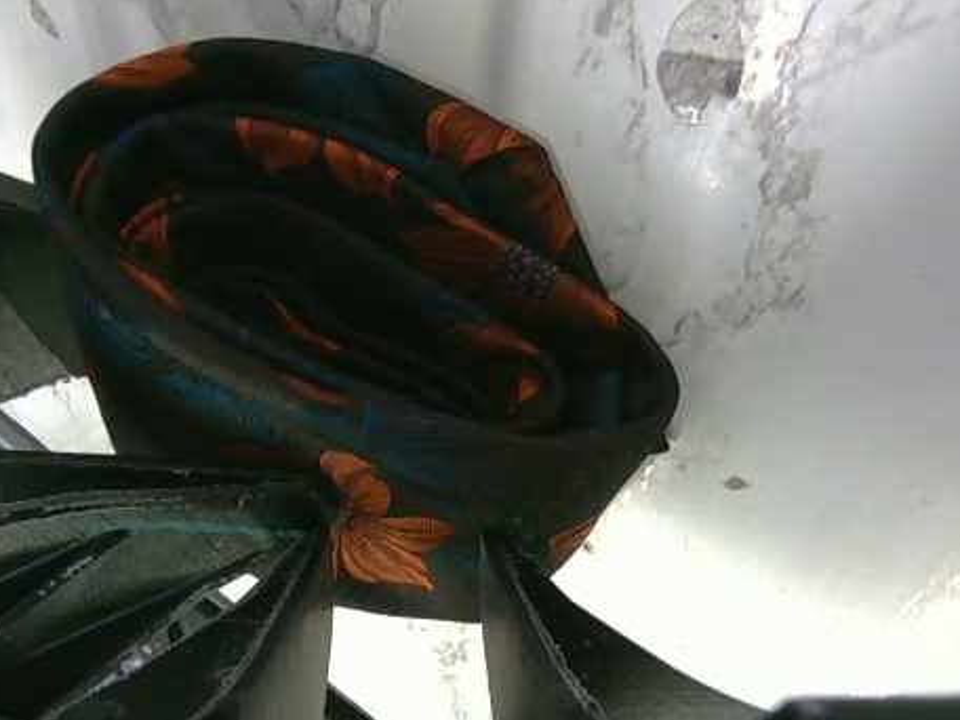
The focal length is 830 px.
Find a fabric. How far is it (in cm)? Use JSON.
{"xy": [329, 270], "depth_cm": 13.7}
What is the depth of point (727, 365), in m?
0.127
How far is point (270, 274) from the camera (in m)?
0.139
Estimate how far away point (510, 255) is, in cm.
13.0
